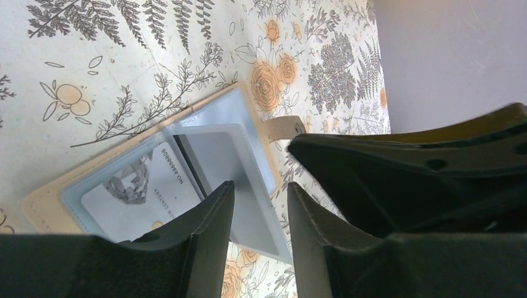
Compared with the fingertips, the card holder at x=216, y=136 sits off to the side by 2cm to the left.
By my estimate, the card holder is 14cm from the camera.
